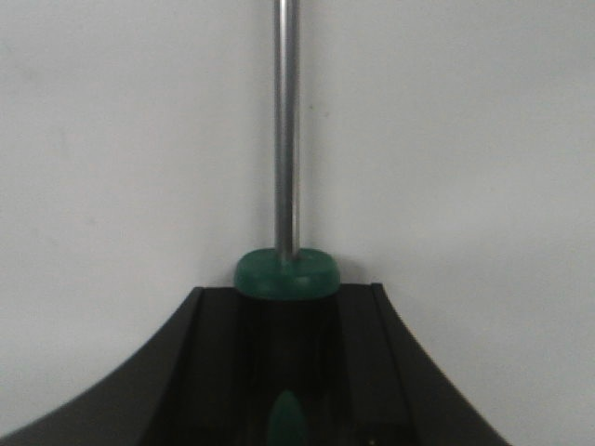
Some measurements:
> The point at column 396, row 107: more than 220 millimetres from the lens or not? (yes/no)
No.
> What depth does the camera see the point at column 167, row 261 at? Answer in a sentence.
The point at column 167, row 261 sits 126 millimetres from the camera.
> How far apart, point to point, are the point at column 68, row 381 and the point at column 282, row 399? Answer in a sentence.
The point at column 68, row 381 and the point at column 282, row 399 sit about 72 millimetres from each other.
